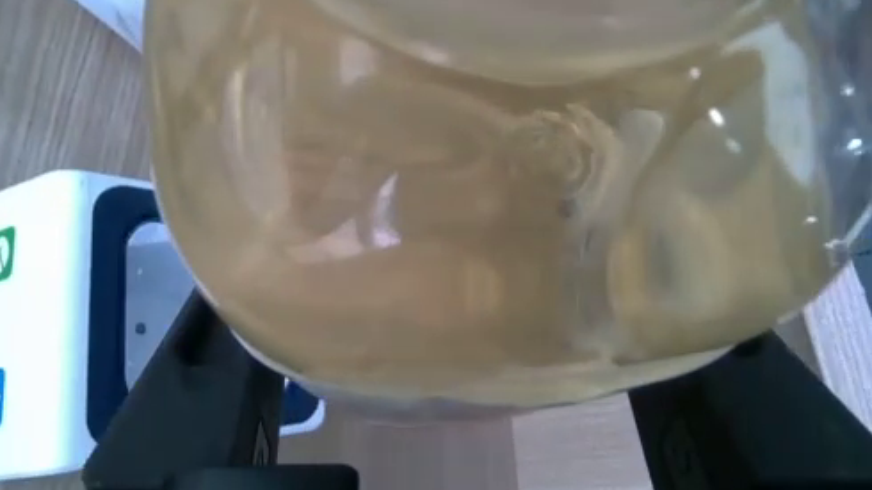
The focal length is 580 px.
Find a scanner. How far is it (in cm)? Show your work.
Location: (45, 334)
Opposite edges: (62, 473), (90, 173)
Apparent size = sqrt((90 - 62)**2 + (473 - 173)**2) = 301 px
True size ~ 9.2 cm
Depth = focal length * true size / apparent size = 580 * 9.2 / 301 = 17.7 cm
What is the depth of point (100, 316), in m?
0.18
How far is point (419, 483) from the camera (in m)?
0.36
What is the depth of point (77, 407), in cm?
17.0
